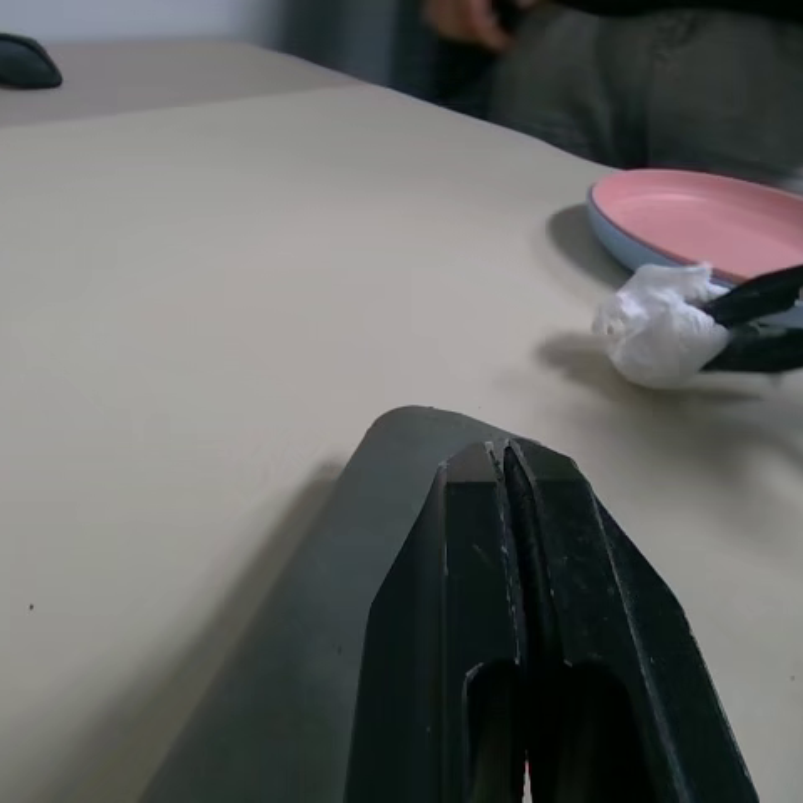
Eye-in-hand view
Question: What's the camera's distance to the white tissue at (659,338), in metres? Round it. Just the number.
Answer: 0.26

Question: To pick up the white tissue at (659,338), how wide is it across, in metres? Round it. Just the number.
Answer: 0.05

Question: Looking at this photo, what's the depth of the light blue plate at (626,246), in metres? Round it. Just the number.
Answer: 0.37

Question: how far the white tissue at (659,338) from the light blue plate at (626,246)
(Unit: metres) Round it. Just the number.
Answer: 0.13

